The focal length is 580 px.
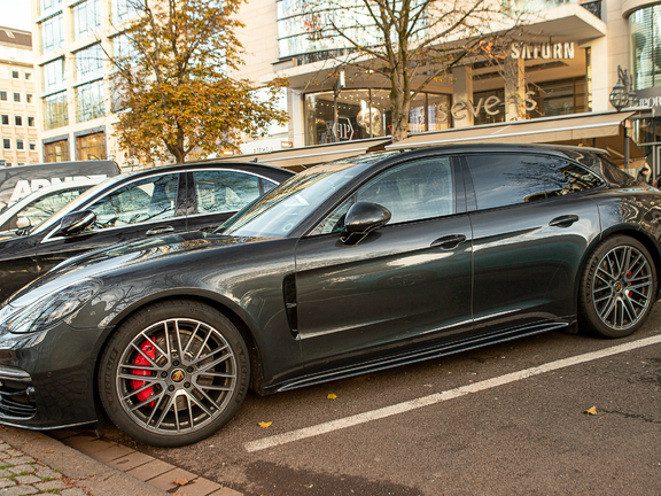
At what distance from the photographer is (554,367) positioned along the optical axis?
3959 mm

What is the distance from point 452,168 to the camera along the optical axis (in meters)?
3.98

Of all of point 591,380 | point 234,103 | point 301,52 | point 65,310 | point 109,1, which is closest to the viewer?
point 65,310

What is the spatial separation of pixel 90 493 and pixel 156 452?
57 cm

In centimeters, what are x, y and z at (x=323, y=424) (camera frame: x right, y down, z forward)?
(-4, 101, 334)

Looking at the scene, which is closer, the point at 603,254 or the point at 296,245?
the point at 296,245

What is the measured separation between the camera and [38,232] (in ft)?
16.9

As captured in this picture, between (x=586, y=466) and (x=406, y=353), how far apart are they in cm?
126

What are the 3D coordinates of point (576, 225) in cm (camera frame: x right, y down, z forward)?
(179, -16, 420)

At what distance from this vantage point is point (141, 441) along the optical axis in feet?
10.1

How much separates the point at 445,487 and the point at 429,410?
0.86 m

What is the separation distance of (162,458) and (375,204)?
1818mm

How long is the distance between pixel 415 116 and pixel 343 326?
2229cm

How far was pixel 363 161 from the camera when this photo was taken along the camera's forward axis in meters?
4.00

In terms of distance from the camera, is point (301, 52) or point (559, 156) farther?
point (301, 52)

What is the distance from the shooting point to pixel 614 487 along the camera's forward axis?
244 centimetres

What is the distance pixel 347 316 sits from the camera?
3423 millimetres

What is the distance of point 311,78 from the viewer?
2379 centimetres

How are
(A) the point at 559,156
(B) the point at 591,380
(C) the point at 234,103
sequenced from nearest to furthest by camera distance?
(B) the point at 591,380 < (A) the point at 559,156 < (C) the point at 234,103

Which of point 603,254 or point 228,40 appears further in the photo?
point 228,40

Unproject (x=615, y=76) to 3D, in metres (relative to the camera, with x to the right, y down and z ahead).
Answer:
(10.35, -6.23, 21.00)

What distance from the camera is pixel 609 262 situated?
436cm

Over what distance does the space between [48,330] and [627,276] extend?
4.02m
